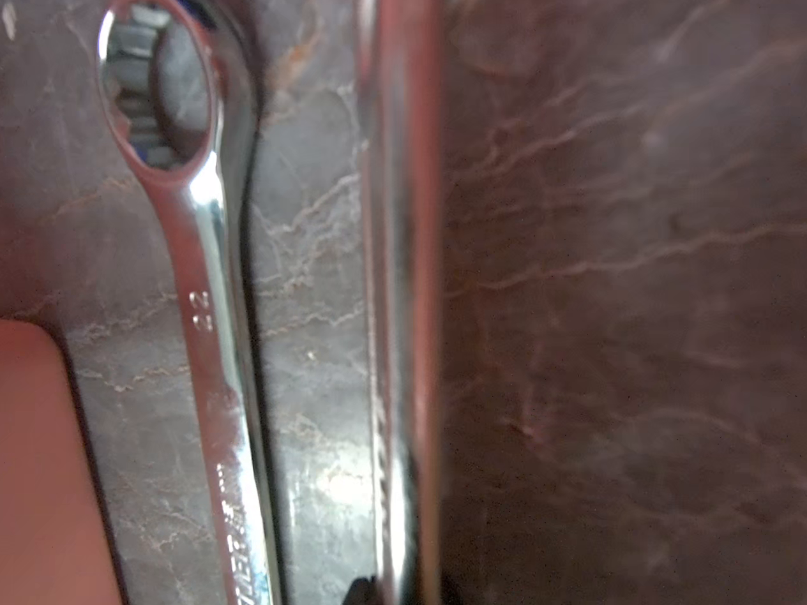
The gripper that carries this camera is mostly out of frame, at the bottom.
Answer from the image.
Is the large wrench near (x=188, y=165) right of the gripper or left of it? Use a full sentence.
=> The lateral correction needed for the large wrench near (x=188, y=165) is to the left.
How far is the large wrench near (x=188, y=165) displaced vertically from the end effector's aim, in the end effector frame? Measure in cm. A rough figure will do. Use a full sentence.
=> In the wrist camera image, the vertical offset of the large wrench near (x=188, y=165) from the gripper's pointing line is 8 cm up.
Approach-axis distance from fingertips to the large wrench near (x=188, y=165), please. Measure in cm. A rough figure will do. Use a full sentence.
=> Projected onto the approach axis, the distance from the fingertips to the large wrench near (x=188, y=165) comes to 3 cm.
